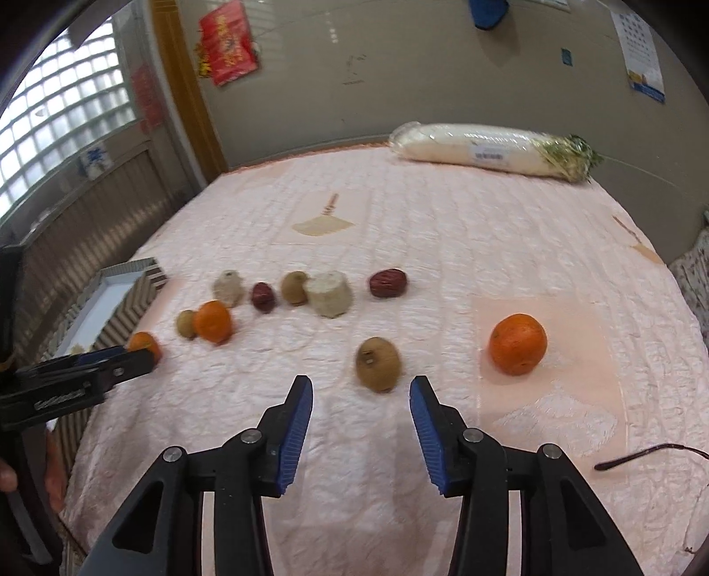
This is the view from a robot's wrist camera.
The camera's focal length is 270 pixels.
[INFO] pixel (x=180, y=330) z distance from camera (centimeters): 19.9
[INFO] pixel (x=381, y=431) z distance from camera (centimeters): 13.4
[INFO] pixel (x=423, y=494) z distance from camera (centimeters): 10.8
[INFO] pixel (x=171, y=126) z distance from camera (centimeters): 51.3
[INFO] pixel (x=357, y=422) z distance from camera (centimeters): 14.0
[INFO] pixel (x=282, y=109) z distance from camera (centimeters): 57.9
